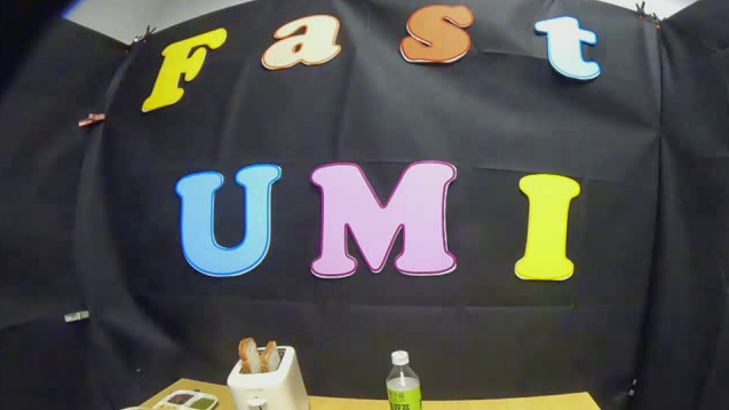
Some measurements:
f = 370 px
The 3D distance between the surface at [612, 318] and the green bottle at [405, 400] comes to 632 mm.
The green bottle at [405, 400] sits 540 mm from the camera.
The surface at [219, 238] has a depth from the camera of 935 mm.
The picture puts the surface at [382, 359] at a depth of 837 mm.
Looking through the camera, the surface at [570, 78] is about 867 mm away.
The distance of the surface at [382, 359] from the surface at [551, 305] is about 448 mm.
